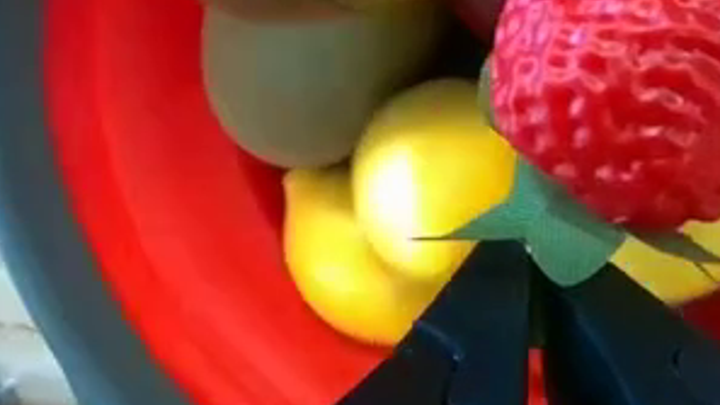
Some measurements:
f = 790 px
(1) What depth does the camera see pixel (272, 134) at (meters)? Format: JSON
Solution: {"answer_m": 0.18}
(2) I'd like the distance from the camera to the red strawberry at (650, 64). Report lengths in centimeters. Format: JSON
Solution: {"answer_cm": 8}
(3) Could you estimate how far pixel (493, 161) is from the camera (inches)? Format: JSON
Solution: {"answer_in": 6}
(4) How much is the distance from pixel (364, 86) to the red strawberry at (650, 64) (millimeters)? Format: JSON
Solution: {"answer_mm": 90}
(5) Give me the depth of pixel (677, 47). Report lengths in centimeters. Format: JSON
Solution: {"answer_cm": 8}
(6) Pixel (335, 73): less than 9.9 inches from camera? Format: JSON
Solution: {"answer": true}
